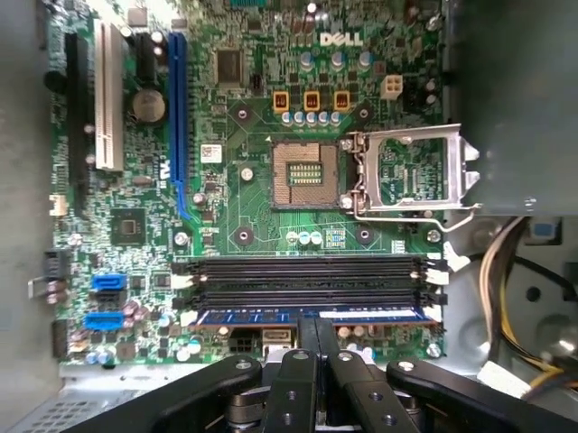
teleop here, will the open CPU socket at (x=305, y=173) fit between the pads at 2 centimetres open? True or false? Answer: false
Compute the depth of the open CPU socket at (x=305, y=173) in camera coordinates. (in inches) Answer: 8.7 inches
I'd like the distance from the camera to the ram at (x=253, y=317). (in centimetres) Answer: 20.7 centimetres
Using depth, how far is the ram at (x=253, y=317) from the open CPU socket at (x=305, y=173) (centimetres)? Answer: 9.2 centimetres
